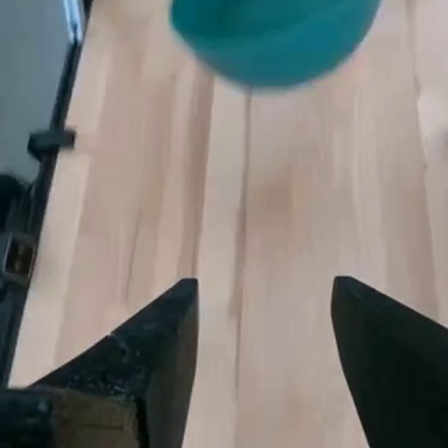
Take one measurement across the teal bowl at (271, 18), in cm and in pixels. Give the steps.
Physical span ≈ 12.5 cm
Edges: (172, 24), (370, 24)
Apparent span = 370 - 172 = 198 px
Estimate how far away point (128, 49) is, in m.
0.59
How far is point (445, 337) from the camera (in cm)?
7.2
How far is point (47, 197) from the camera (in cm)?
52.9
